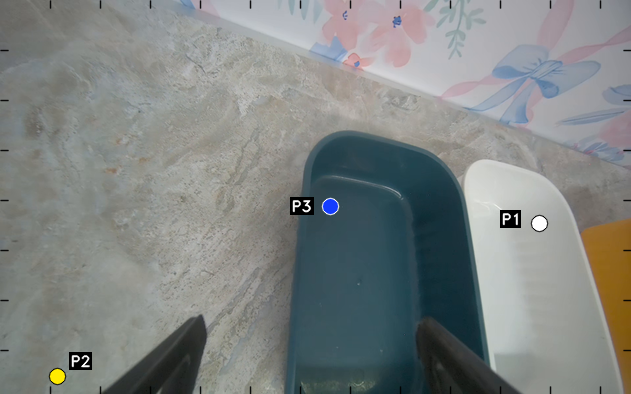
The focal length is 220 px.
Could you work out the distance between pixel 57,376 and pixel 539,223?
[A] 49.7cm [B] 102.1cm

[A] 49.7cm

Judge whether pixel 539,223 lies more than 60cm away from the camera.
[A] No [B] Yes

[A] No

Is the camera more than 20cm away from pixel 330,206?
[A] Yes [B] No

[A] Yes

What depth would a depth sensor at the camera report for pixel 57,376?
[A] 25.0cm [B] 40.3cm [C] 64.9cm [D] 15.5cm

[D] 15.5cm

